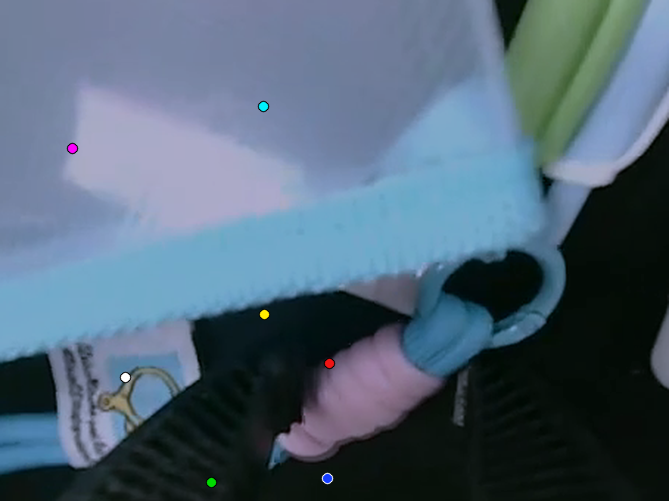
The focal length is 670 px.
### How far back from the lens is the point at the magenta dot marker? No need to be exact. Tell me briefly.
0.12 m from the camera.

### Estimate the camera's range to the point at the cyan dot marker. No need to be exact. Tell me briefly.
That's 0.11 m.

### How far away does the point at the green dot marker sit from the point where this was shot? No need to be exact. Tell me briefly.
The point at the green dot marker sits about 0.09 m away.

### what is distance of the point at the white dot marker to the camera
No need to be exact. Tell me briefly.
Its depth is about 0.13 m.

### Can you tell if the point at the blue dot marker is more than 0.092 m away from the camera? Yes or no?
yes

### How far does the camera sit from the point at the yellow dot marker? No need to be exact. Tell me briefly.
Close to 0.13 m.

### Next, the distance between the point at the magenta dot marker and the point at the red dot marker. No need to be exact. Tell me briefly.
Roughly 0.06 m in a straight line.

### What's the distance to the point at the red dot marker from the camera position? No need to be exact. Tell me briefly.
I'd estimate 0.12 m.

